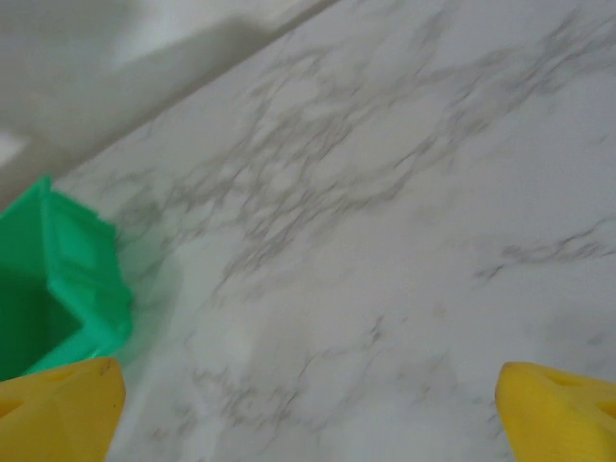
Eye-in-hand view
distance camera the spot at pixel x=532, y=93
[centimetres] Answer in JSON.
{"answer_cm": 26}
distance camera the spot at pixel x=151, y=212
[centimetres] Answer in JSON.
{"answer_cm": 39}
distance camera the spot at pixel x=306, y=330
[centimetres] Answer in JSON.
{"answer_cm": 26}
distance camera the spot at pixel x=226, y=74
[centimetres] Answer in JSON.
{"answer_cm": 44}
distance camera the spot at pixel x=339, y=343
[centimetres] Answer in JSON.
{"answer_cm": 24}
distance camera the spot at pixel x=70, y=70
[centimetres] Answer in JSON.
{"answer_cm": 42}
